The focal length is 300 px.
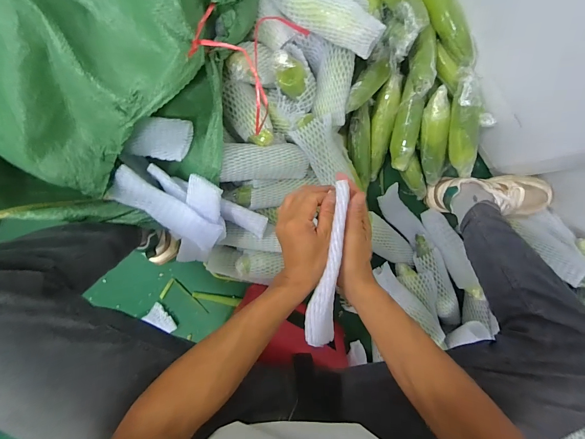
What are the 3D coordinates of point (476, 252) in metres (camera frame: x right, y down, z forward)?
(0.373, 0.067, 0.614)

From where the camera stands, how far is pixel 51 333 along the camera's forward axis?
0.325m

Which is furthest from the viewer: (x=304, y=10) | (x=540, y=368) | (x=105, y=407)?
(x=304, y=10)

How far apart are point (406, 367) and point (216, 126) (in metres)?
0.463

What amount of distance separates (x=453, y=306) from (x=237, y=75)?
0.729 m

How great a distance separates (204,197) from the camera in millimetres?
562

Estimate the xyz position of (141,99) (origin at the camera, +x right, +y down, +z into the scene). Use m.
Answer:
(-0.211, -0.169, 0.425)

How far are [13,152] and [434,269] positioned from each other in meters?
0.880

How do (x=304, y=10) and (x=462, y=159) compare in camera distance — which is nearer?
(x=304, y=10)

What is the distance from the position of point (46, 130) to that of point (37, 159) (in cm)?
5.2

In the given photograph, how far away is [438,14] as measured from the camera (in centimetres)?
60.1

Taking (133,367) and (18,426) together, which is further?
(133,367)

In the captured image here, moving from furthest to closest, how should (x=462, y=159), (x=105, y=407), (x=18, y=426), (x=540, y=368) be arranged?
(x=462, y=159), (x=540, y=368), (x=105, y=407), (x=18, y=426)

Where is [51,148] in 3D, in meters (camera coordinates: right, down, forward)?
(-0.391, -0.115, 0.494)

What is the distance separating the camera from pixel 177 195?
0.590m

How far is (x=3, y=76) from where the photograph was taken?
42.5 cm

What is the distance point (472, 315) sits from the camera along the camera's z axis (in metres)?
0.753

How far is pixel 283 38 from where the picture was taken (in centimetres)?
54.9

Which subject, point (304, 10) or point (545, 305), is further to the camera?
point (304, 10)

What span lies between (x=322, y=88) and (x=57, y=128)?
46.6 cm

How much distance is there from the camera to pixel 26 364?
1.004ft

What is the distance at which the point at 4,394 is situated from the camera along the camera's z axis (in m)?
0.294

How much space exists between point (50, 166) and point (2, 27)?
0.637 ft
